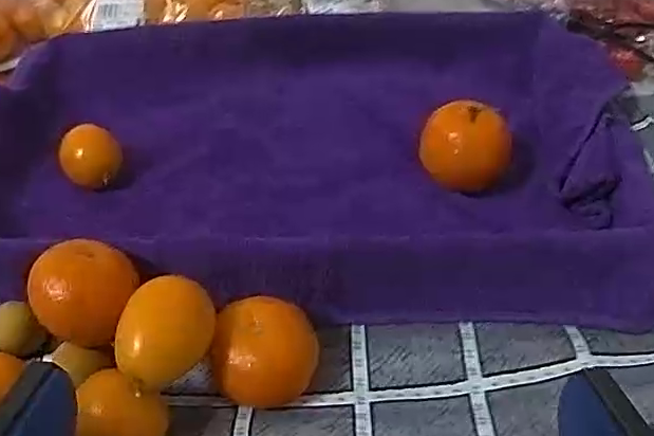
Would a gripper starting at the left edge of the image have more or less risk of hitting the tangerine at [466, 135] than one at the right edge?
less
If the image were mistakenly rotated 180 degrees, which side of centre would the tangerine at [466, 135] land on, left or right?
left
